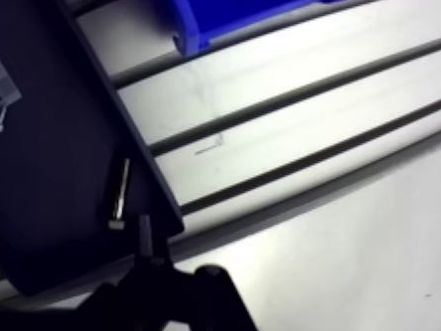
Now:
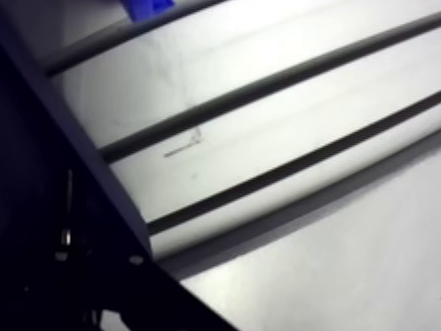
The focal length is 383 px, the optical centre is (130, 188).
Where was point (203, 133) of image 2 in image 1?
[224, 138]
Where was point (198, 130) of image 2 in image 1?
[221, 135]
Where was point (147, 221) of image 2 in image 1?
[180, 204]
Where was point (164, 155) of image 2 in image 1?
[195, 153]
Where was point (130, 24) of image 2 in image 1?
[177, 56]
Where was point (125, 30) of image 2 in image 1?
[171, 59]
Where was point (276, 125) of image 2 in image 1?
[279, 134]
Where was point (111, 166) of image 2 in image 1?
[156, 159]
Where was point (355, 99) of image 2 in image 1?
[340, 116]
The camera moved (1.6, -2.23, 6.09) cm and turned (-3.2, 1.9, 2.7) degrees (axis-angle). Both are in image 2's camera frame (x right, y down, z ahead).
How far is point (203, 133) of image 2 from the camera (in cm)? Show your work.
Match in image 1: (224, 138)
Lens distortion: small
With the camera's turn undone = (224, 138) rotated by (3.2, -1.9, -2.7) degrees = (208, 112)
Parallax in y = 112 - 133 = -21 px
Pixels from centre = 112 - 188 = -76 px
Depth = (focal length * move down - pixels from centre * move ahead) / parallax = (383 * (-2.23) - (-76) * 6.09) / (-21) = (-854.09 - (-462.84)) / (-21) = -391.25 / (-21) = 18.6 cm
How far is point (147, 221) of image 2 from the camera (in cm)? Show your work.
Match in image 1: (180, 204)
Lens distortion: small
With the camera's turn undone = (180, 204) rotated by (3.2, -1.9, -2.7) degrees = (167, 181)
Parallax in y = 181 - 221 = -40 px
Pixels from centre = 181 - 188 = -7 px
Depth = (focal length * move down - pixels from centre * move ahead) / parallax = (383 * (-2.23) - (-7) * 6.09) / (-40) = (-854.09 - (-42.63)) / (-40) = -811.46 / (-40) = 20.3 cm
